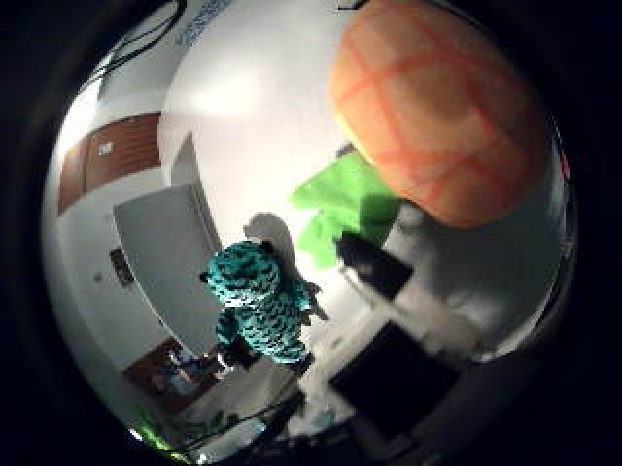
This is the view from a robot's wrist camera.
[request] What is the distance between point (x=275, y=251) and point (x=296, y=109), measured point to point? Report lengths in inches. A rough figure will do.
[reply] 6
[request] Work out how far point (x=275, y=251) is from the camera's viewpoint. Report lengths in inches. A rough figure will do.
[reply] 6
[request] Compare point (x=337, y=296) with point (x=173, y=214): which one is closer to the camera?
[reply] point (x=337, y=296)
[request] Straight-line distance, point (x=257, y=173) to point (x=263, y=117)? Report lengths in inches. A rough figure will do.
[reply] 2
[request] Need the farther of point (x=296, y=109) and point (x=220, y=119) from the camera.
[reply] point (x=220, y=119)
[request] Distance, point (x=337, y=296) to point (x=173, y=214)? Report lengths in inches. A rough figure will do.
[reply] 11
[request] the depth at point (x=263, y=117)? Report lengths in inches. A rough figure will do.
[reply] 4
